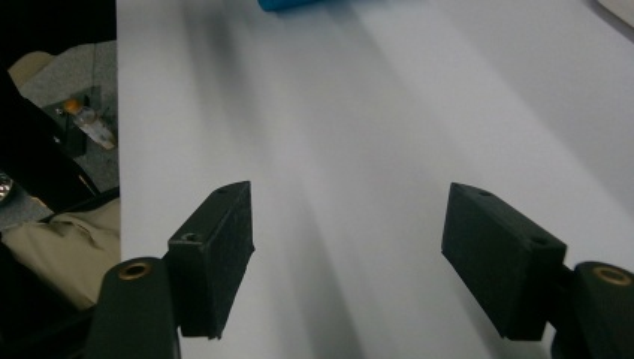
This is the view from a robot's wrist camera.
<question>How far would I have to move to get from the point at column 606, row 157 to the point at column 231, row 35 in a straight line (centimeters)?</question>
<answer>25.0 cm</answer>
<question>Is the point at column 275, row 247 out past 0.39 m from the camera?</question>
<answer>nope</answer>
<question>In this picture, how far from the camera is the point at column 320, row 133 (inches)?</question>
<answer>7.5 in</answer>
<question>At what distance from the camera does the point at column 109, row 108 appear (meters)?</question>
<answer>1.227 m</answer>
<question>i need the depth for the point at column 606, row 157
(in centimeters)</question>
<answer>16.1 cm</answer>
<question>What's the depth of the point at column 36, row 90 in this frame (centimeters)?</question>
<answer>133.4 cm</answer>
